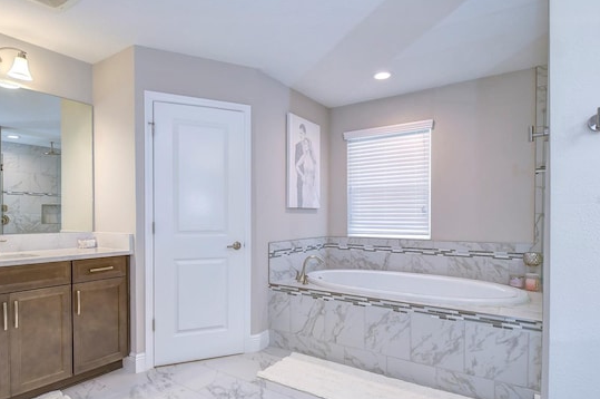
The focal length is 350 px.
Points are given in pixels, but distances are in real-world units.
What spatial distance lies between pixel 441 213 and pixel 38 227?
3.43m

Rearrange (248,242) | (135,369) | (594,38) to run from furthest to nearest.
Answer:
(248,242)
(135,369)
(594,38)

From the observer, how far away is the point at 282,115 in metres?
3.25

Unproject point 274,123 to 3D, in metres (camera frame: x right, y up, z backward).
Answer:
(-0.24, 0.70, -3.15)

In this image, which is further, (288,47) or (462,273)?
(462,273)

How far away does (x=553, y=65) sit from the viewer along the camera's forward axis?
3.41ft

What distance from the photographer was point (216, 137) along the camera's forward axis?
108 inches

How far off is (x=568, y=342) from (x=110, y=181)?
277cm

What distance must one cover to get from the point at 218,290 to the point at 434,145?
2431 millimetres

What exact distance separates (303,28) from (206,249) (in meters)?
1.75

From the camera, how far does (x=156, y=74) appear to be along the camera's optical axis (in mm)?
2519

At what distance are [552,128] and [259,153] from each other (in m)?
2.23

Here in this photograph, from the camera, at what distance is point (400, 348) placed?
245cm

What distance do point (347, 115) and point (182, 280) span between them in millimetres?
2515

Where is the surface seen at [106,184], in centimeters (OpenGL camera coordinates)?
(-152, 12, -262)

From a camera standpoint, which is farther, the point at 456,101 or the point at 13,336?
the point at 456,101

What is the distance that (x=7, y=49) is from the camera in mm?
2251

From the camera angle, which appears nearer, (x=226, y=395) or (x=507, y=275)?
(x=226, y=395)

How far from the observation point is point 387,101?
3.69 metres

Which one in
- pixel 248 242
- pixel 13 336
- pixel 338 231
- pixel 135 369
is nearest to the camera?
pixel 13 336

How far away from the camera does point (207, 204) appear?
2.71 metres

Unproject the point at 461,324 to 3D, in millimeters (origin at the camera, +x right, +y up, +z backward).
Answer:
(1017, -794, -2260)

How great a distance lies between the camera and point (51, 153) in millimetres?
2557
